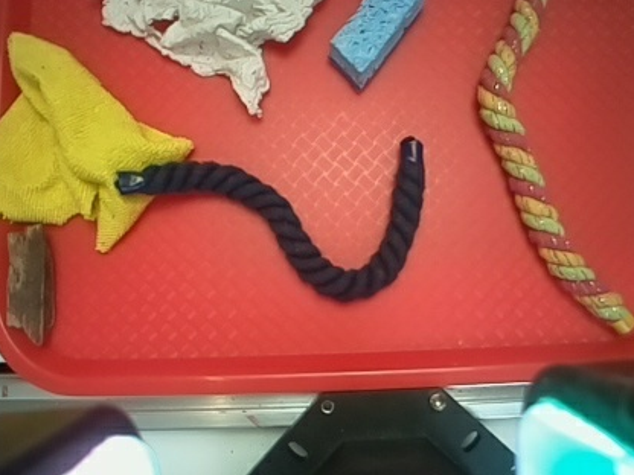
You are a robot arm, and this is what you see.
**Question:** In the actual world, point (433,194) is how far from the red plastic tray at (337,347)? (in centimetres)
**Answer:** As the crow flies, point (433,194) to the red plastic tray at (337,347) is 10.3 cm.

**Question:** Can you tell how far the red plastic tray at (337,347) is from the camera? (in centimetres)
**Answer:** The depth of the red plastic tray at (337,347) is 28.1 cm.

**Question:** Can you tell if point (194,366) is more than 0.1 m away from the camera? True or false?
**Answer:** true

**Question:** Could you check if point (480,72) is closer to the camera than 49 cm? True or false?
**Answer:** true

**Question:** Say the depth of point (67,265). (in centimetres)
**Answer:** Point (67,265) appears at a camera distance of 29.5 cm.

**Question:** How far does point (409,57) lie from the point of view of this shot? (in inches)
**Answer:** Point (409,57) is at a depth of 11.7 in.

